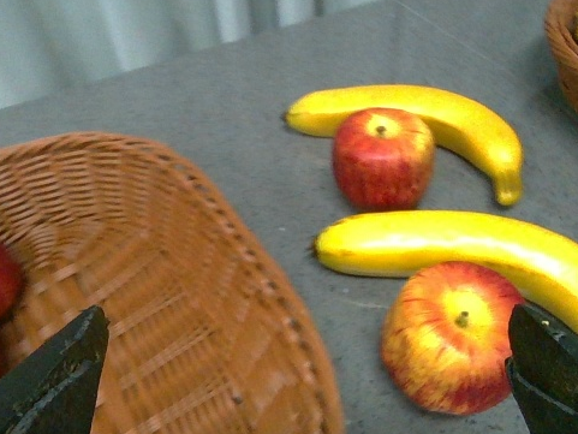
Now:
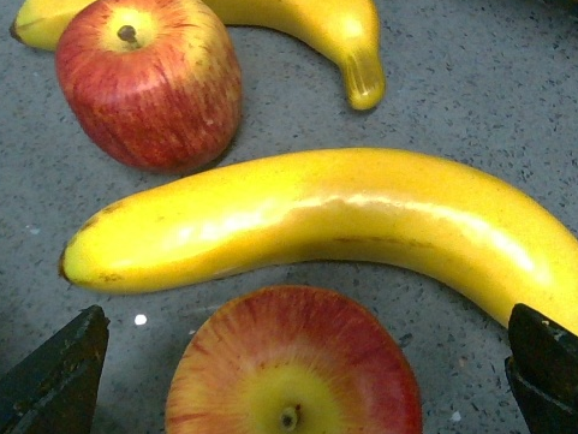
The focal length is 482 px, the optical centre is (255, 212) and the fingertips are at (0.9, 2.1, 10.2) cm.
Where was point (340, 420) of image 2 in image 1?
[491, 320]
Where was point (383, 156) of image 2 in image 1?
[522, 224]
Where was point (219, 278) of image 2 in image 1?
[400, 277]
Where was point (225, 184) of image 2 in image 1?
[424, 217]
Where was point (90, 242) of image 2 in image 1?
[339, 231]
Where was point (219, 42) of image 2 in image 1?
[432, 145]
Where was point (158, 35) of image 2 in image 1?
[399, 133]
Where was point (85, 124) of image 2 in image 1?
[343, 171]
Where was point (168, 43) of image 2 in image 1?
[406, 138]
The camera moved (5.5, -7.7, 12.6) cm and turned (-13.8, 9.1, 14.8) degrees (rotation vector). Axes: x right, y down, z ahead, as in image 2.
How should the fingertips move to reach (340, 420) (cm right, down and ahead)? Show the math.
Same point in image 1: (491, 320)
Lens distortion: small
With the camera's turn undone = (491, 320) rotated by (13.8, -9.1, -14.8) degrees = (404, 151)
Disparity in y = 151 − 420 = -269 px
Pixels from centre = 151 − 212 = -61 px
Depth = (focal length × move down − pixels from centre × move ahead) / disparity = (482 × (-7.7) − (-61) × 12.6) / (-269) = (-3711.4 − (-768.6)) / (-269) = -2942.8 / (-269) = 10.9 cm
Right of the camera = (x − centre x) × depth / focal length = (340 − 255) × 10.9 / 482 = 1.9 cm
Down from the camera = (y − centre y) × depth / focal length = (420 − 212) × 10.9 / 482 = 4.7 cm
From the fingertips = (right, down, depth) − fingertips = (1.9, 4.7, 10.9) − (0.9, 2.1, 10.2) = (1.0, 2.6, 0.7) cm
If I closed now, would that point be between the fingertips? no
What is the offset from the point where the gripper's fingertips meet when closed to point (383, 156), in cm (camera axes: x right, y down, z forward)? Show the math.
Same point in image 1: (522, 224)
Lens distortion: small
With the camera's turn undone = (522, 224) rotated by (13.8, -9.1, -14.8) degrees = (418, 53)
Disparity in y = 53 − 156 = -103 px
Pixels from centre = 53 − 212 = -159 px
Depth = (focal length × move down − pixels from centre × move ahead) / disparity = (482 × (-7.7) − (-159) × 12.6) / (-103) = (-3711.4 − (-2003.4)) / (-103) = -1708 / (-103) = 16.6 cm
Right of the camera = (x − centre x) × depth / focal length = (383 − 255) × 16.6 / 482 = 4.4 cm
Down from the camera = (y − centre y) × depth / focal length = (156 − 212) × 16.6 / 482 = -1.9 cm
From the fingertips = (right, down, depth) − fingertips = (4.4, -1.9, 16.6) − (0.9, 2.1, 10.2) = (3.5, -4.0, 6.4) cm
If I closed now, would that point be between the fingertips? no
